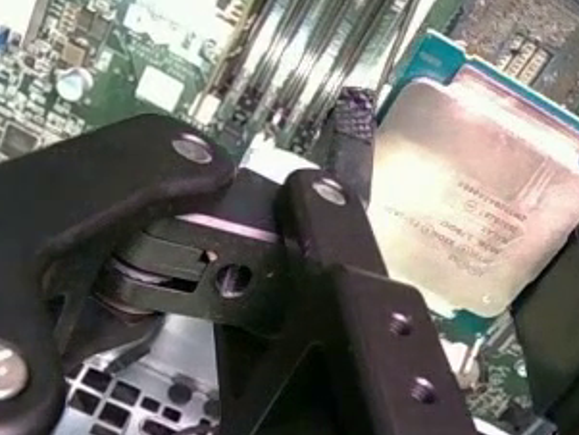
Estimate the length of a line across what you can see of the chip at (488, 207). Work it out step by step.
Actual span ≈ 4.2 cm
Endpoints: (373, 135), (557, 251)
Span in the image = √((557 - 373)² + (251 - 135)²) = 218 px
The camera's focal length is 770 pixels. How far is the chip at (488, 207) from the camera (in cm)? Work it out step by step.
Depth = focal length × actual span / span in the image = 770 × 4.2 / 218 = 14.8 cm
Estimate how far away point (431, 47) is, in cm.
13.6
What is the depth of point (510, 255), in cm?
14.9
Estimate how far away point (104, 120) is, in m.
0.26
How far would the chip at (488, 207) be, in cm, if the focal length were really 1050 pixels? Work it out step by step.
Depth = focal length × actual span / span in the image = 1050 × 4.2 / 218 = 20.2 cm
